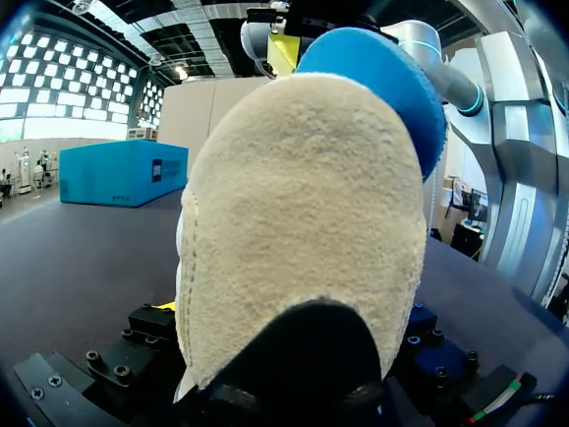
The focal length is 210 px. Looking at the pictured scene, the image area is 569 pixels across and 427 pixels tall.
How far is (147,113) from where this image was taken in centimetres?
475.9

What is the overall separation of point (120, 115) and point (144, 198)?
6.547m

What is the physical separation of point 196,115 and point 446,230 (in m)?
3.611

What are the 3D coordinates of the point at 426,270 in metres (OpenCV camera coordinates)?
(0.189, 0.074, 0.223)

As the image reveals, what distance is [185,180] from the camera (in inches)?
26.56

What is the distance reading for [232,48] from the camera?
4.315 metres

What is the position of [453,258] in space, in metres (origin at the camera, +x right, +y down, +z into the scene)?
(0.293, 0.076, 0.266)

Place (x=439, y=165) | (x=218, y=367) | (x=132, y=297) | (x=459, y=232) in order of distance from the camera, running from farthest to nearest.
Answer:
(x=439, y=165)
(x=459, y=232)
(x=132, y=297)
(x=218, y=367)

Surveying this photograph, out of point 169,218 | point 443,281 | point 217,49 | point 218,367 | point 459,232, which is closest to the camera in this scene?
point 218,367

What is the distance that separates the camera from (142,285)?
0.138 m

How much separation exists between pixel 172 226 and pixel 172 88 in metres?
2.796

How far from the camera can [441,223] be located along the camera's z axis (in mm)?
2314

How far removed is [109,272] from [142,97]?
7001mm

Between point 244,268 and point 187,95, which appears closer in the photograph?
point 244,268

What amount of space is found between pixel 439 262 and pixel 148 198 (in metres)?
0.587

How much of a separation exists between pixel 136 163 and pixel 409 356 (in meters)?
0.471

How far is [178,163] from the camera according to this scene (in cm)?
58.5

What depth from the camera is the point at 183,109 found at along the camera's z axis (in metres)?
2.158

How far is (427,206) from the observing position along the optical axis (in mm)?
2298

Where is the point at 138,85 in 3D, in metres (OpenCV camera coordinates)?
(-4.444, -3.940, 4.231)

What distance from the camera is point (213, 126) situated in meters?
2.190

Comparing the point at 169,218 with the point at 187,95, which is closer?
the point at 169,218

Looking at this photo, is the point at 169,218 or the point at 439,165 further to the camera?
the point at 439,165
